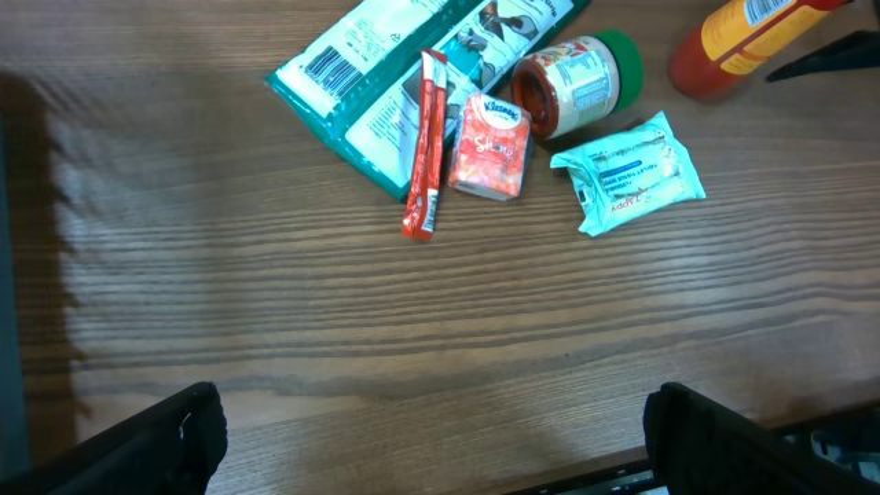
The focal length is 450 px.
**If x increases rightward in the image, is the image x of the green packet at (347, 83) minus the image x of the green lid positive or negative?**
Negative

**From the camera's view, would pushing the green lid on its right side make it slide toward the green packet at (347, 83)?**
Yes

